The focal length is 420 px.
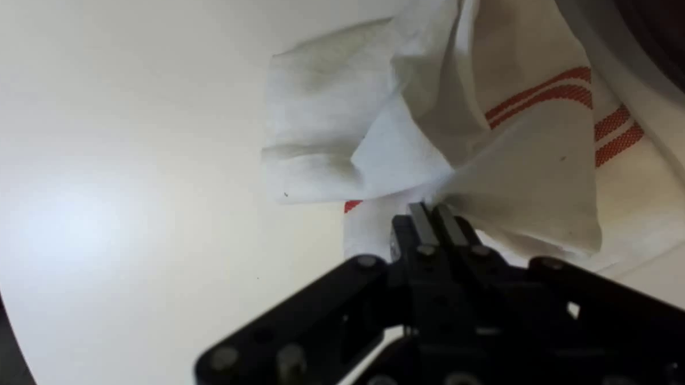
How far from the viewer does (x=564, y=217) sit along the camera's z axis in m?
0.17

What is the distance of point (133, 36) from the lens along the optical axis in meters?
0.31

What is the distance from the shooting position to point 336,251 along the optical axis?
0.32 meters

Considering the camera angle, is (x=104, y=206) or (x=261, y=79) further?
(x=104, y=206)

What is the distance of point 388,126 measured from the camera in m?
0.18

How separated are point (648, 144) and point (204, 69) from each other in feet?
0.97

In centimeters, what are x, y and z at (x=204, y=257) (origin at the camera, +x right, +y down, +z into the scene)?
(-11.1, 5.3, 34.3)

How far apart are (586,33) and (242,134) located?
0.23 m

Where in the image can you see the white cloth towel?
(509, 159)

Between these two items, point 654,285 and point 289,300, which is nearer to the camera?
point 289,300

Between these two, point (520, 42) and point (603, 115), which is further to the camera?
point (603, 115)

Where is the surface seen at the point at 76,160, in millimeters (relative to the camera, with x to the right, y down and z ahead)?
(-212, -25, 340)

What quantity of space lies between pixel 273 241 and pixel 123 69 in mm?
170

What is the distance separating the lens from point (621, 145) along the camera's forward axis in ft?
0.84

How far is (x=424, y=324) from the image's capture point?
91 mm

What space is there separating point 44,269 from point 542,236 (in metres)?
0.40

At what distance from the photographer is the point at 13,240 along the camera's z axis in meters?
0.37

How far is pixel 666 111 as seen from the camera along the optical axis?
0.25m
